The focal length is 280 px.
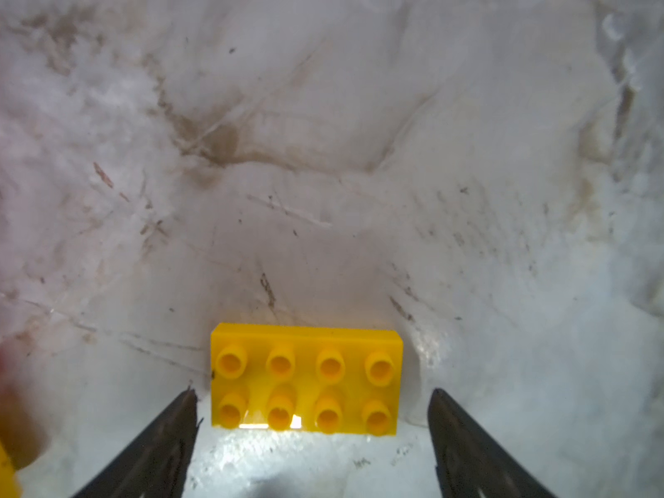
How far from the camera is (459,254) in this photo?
0.331 feet

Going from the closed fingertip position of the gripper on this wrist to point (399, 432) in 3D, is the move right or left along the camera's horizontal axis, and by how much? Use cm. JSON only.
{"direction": "right", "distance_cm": 3.3}

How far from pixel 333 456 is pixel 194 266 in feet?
0.278

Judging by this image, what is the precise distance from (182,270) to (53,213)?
1.90 inches

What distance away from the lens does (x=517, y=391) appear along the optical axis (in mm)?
108

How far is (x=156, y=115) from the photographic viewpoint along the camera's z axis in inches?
3.51

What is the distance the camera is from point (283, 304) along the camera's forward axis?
9.9cm

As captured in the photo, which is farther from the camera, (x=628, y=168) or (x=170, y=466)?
(x=628, y=168)

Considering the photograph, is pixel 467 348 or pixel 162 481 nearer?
pixel 162 481

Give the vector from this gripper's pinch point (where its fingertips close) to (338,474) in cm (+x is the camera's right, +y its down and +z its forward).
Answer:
(0.9, 3.2, 1.4)

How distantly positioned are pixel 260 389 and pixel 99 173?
0.288 ft

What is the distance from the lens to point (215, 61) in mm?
88

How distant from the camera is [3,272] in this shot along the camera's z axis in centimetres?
9.2

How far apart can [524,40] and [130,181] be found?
0.451 ft

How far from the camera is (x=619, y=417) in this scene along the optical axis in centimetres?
11.2

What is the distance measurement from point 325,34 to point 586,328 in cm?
13.2

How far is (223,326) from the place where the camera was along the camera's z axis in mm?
96

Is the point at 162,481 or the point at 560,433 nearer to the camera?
the point at 162,481

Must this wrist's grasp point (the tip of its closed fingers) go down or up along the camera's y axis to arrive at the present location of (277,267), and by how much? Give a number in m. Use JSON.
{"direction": "up", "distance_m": 0.043}

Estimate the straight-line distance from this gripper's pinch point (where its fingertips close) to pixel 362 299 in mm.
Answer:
38

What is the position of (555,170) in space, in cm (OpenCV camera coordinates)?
(7.5, -2.5, 10.0)

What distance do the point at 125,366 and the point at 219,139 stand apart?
85mm

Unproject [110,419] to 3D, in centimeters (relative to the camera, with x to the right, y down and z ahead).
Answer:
(-8.4, 6.0, 10.1)

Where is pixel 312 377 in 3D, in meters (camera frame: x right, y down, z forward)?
(-0.007, 0.039, 0.092)

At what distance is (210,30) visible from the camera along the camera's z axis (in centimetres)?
8.7
